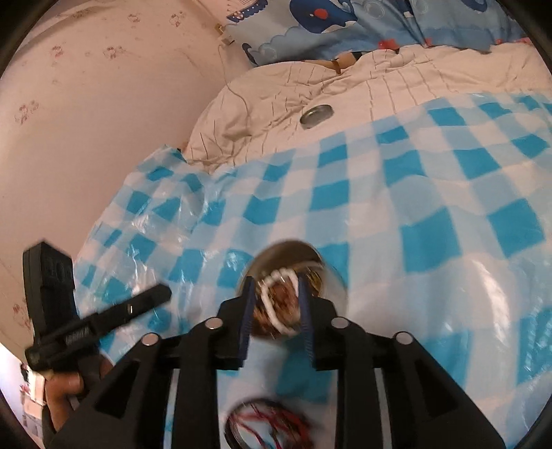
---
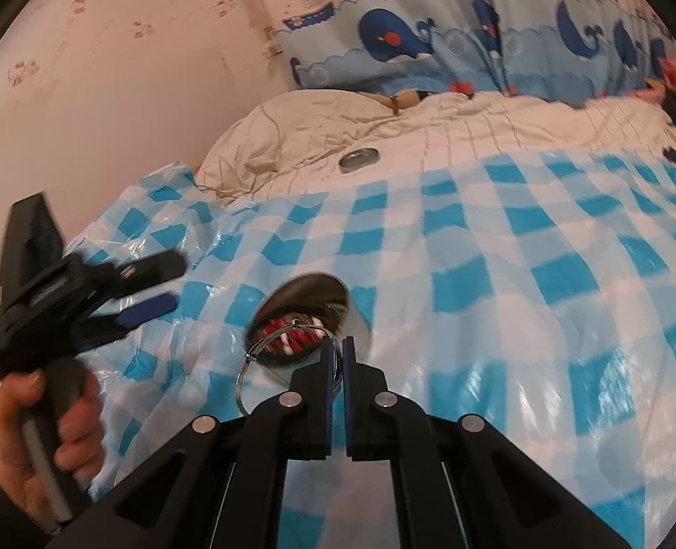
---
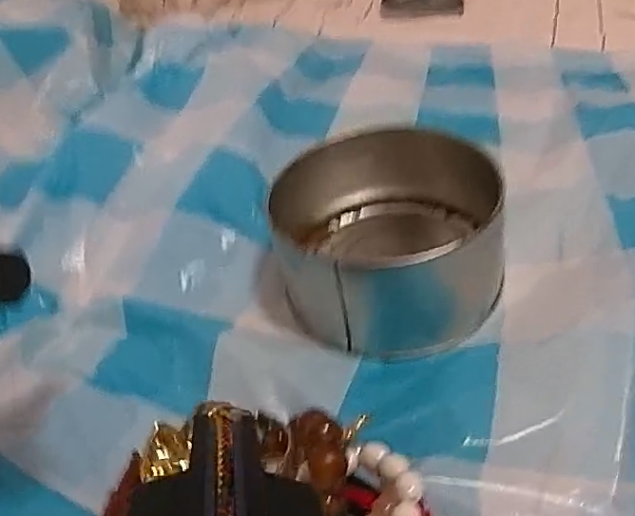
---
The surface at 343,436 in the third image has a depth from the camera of 6.6 inches.
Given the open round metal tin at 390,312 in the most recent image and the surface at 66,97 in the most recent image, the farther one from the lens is the surface at 66,97 in the most recent image.
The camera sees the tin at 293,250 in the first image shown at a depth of 8.1 inches.
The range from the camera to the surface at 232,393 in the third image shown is 8.5 inches.
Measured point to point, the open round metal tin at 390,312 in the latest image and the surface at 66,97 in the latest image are 13.4 inches apart.
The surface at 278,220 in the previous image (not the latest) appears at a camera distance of 16.7 inches.
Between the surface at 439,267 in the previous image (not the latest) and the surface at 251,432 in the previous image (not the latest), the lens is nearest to the surface at 251,432 in the previous image (not the latest).
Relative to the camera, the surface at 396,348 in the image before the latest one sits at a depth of 8.1 inches.
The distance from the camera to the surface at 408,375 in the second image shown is 6.9 inches.
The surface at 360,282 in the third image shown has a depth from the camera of 8.0 inches.
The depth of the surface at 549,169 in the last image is 12.2 inches.
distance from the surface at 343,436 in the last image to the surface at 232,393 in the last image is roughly 2.4 inches
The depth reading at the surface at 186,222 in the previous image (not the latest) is 17.6 inches.
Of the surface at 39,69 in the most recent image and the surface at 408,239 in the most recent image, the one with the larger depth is the surface at 39,69 in the most recent image.
